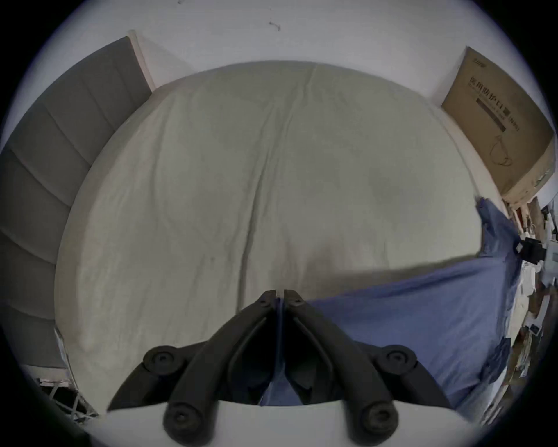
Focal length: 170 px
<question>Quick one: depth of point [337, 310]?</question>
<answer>Around 13.4 centimeters.</answer>
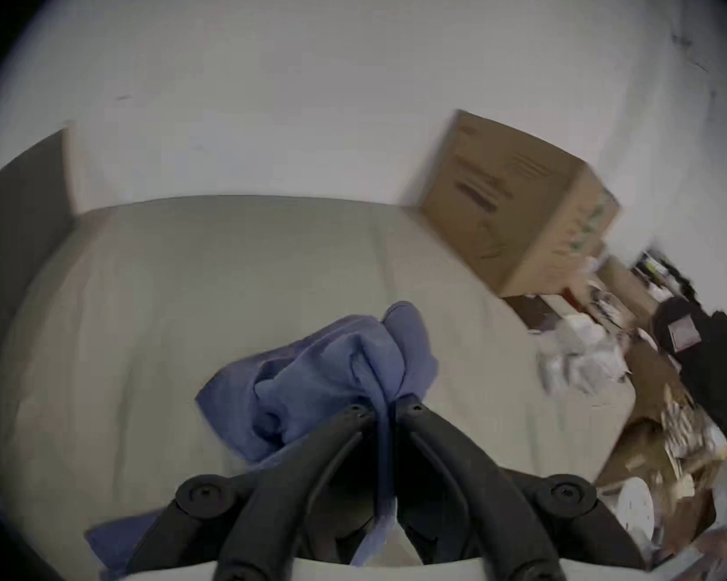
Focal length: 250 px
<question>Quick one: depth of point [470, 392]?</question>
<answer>Around 43.2 centimeters.</answer>
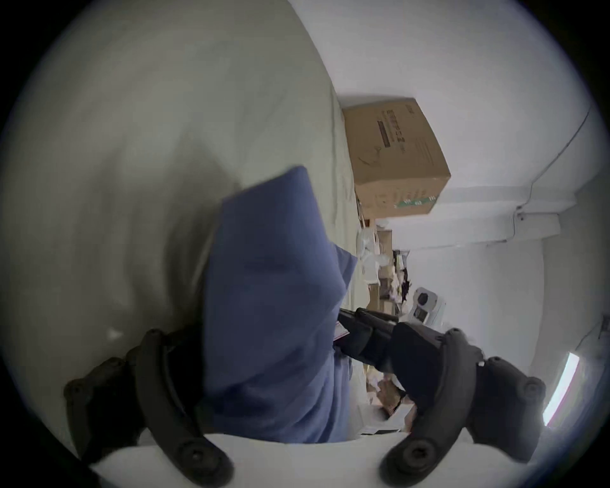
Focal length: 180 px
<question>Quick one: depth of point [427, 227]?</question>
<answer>Around 240.8 centimeters.</answer>
